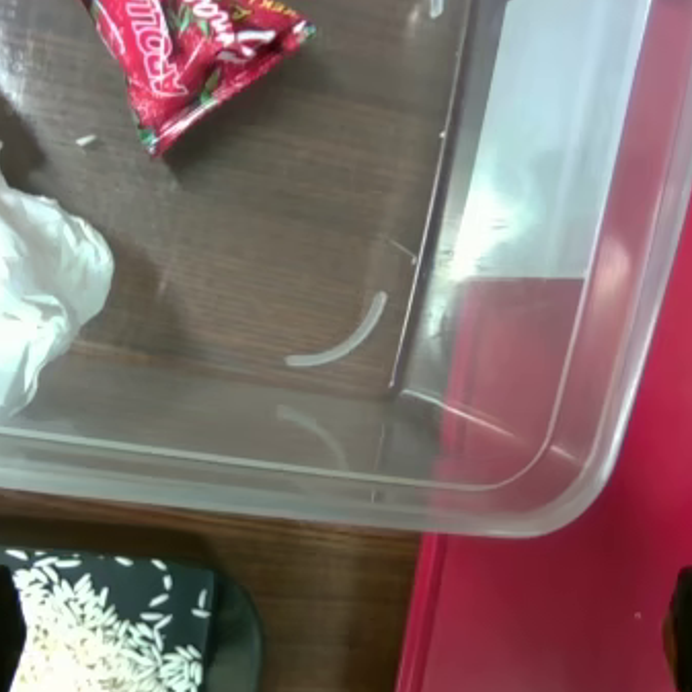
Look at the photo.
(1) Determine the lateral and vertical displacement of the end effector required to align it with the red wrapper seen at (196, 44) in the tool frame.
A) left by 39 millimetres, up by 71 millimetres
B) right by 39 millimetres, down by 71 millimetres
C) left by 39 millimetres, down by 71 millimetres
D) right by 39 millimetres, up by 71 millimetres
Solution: A
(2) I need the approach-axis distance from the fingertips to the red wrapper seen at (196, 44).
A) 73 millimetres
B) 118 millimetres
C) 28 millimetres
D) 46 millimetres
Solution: B
